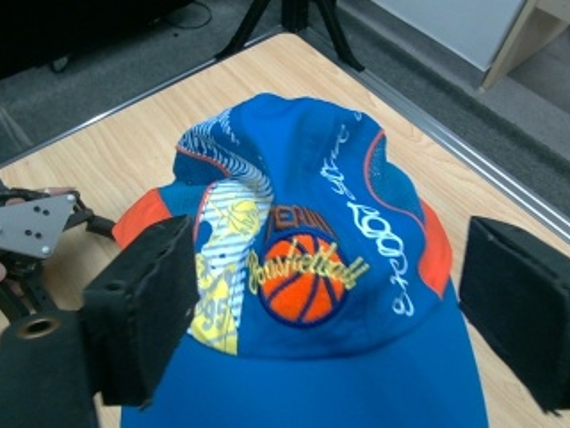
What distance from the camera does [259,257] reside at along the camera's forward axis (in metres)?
0.137

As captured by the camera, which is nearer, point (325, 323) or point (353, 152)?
point (325, 323)

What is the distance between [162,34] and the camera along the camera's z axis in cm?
162.5

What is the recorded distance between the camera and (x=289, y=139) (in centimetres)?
15.5

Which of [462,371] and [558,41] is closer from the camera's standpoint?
[462,371]

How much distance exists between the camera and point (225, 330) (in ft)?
0.476

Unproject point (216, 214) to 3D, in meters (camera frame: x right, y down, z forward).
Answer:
(-0.029, 0.000, 0.166)

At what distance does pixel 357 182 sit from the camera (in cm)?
18.9

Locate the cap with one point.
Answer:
(310, 179)

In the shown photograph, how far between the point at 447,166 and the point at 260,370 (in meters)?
0.429

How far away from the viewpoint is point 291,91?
563mm

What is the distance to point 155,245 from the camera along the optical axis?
8.1cm

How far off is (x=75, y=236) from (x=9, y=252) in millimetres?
123

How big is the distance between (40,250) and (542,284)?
0.336 metres

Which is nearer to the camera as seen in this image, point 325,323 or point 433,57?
point 325,323

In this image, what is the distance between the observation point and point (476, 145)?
4.228 feet

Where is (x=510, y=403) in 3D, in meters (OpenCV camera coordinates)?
(0.208, 0.175, 0.350)
